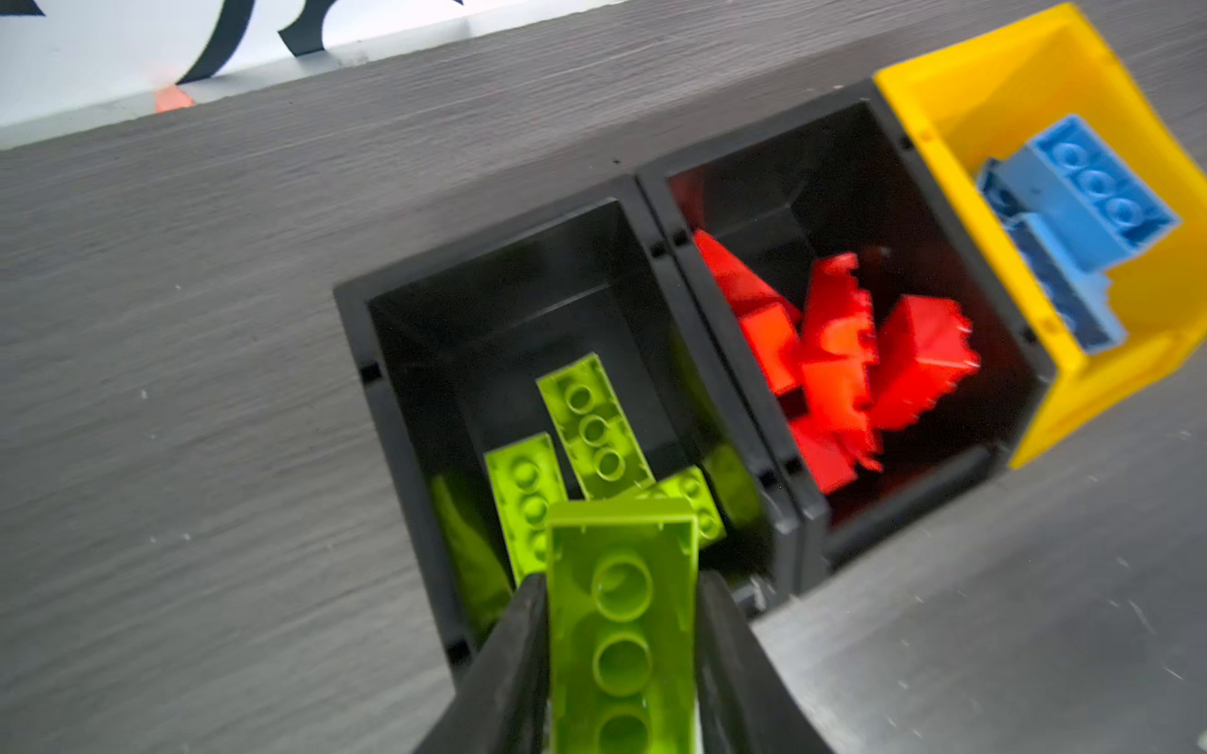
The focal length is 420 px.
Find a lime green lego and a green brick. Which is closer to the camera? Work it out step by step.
Lime green lego: at (622, 548), depth ≈ 8.1 cm
Green brick: at (522, 467), depth ≈ 19.9 cm
Compare the depths: 8.1 < 19.9
Answer: lime green lego
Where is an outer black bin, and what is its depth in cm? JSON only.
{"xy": [815, 184], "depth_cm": 22.5}
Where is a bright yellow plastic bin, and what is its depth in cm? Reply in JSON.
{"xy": [978, 95], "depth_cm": 21.3}
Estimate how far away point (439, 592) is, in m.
0.133
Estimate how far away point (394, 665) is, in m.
0.194
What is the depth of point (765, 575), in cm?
16.7
